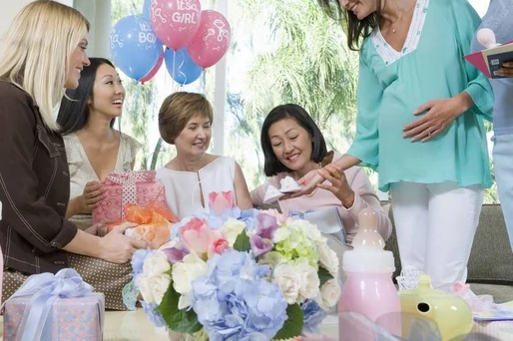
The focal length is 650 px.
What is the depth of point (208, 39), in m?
3.36
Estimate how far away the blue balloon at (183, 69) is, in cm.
346.5
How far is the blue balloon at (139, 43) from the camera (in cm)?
323.2
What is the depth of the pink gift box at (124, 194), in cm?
245.3
